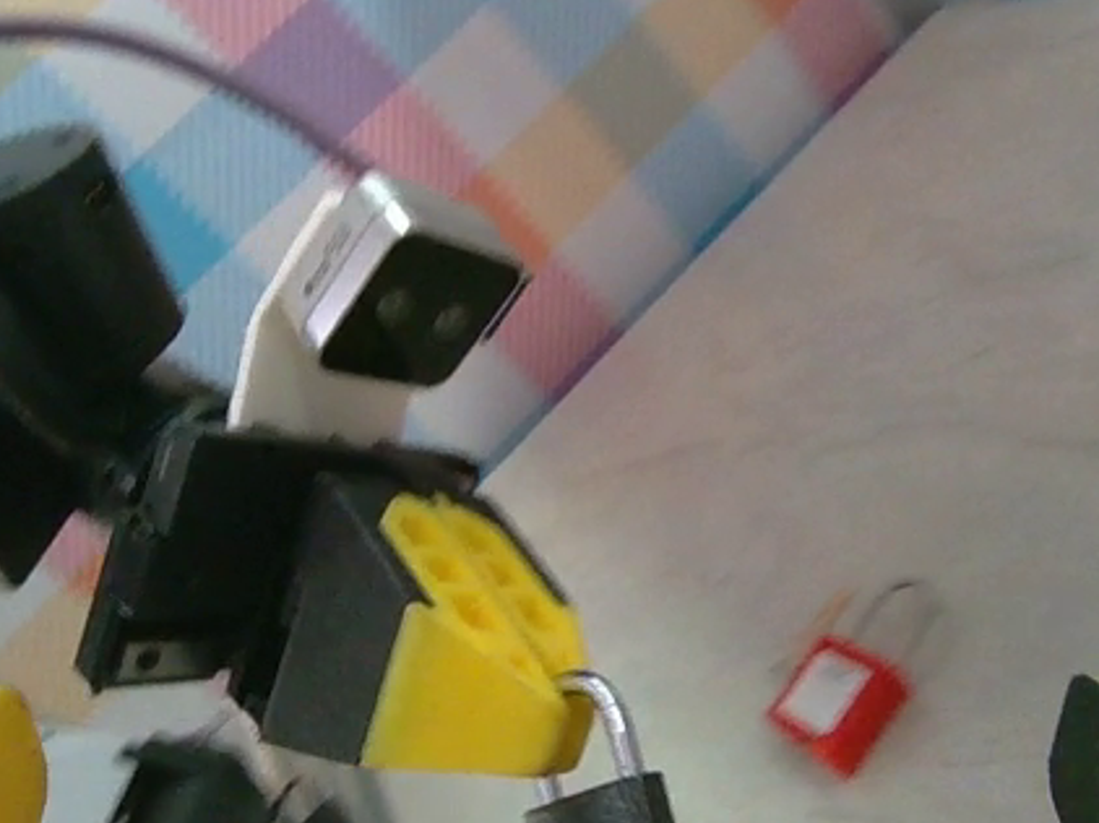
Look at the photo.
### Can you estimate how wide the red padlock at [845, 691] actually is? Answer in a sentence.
The real-world width of the red padlock at [845, 691] is close to 4.0 centimeters.

